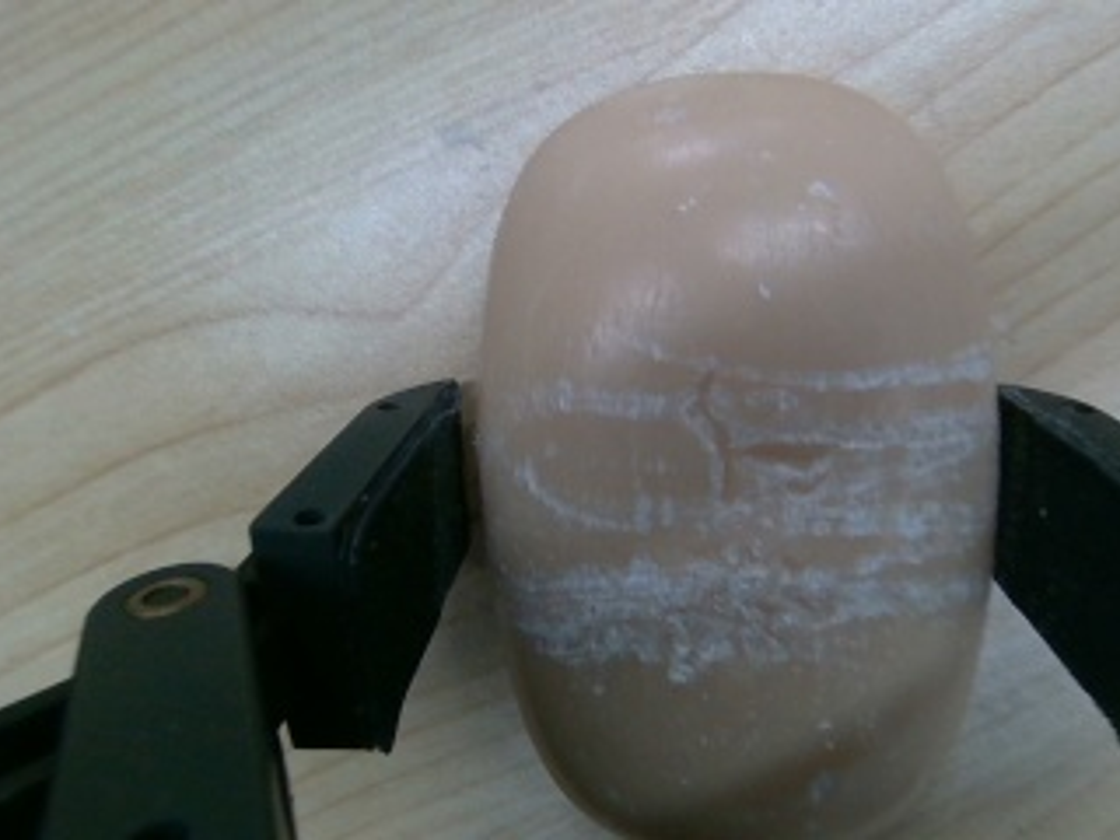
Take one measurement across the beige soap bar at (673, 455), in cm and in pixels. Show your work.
Actual size ≈ 5.1 cm
Endpoints: (481, 455), (992, 455)
Size in the image = 992 - 481 = 511 px
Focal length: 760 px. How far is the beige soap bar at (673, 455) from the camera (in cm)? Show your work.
Distance from the camera = focal length * actual size / size in the image = 760 * 5.1 / 511 = 7.6 cm
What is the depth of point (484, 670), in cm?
10.9
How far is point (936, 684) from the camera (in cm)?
7.6
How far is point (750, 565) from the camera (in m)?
0.072
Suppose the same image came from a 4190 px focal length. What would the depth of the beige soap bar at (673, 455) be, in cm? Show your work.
Distance from the camera = focal length * actual size / size in the image = 4190 * 5.1 / 511 = 41.8 cm
